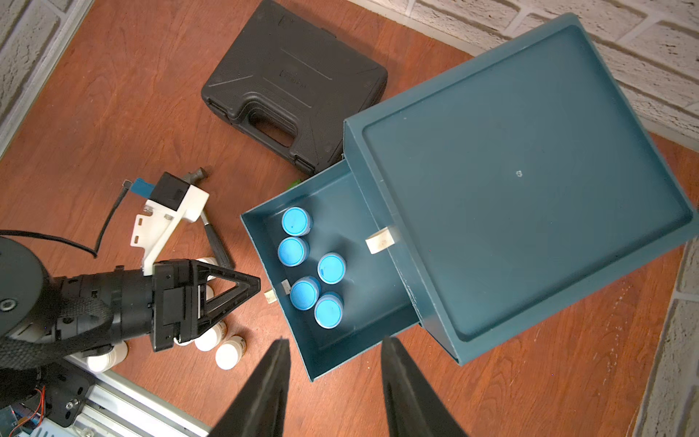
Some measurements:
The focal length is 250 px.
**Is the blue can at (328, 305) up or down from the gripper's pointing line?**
down

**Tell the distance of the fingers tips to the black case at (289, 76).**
366 mm

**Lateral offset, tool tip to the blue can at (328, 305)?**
left by 15 mm

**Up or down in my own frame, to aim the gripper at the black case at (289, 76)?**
up

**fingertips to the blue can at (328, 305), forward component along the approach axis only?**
152 mm

